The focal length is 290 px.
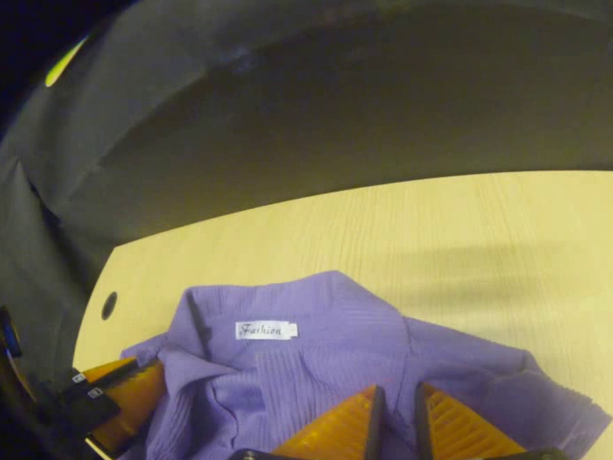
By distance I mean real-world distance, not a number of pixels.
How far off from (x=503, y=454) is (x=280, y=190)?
31.7 cm

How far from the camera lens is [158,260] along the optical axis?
393 millimetres

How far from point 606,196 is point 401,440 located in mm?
308

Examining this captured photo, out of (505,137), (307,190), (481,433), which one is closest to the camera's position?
(481,433)

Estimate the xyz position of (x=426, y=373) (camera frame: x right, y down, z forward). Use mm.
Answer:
(62, 91, 128)

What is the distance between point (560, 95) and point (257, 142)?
0.898 feet

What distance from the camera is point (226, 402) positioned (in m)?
0.17

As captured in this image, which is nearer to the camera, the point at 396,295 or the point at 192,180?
the point at 396,295

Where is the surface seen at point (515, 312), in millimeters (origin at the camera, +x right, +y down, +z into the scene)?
(136, 60, 143)

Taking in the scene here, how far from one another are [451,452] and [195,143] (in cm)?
34.0

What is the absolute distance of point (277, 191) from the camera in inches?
12.76

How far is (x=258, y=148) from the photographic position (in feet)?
0.90

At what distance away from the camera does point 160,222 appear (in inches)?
16.91

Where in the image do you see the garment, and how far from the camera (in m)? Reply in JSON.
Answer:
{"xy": [308, 359], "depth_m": 0.171}

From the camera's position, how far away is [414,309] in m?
0.18

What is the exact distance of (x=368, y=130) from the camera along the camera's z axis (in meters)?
0.23

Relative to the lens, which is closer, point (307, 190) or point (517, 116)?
point (517, 116)

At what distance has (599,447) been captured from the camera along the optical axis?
44 mm
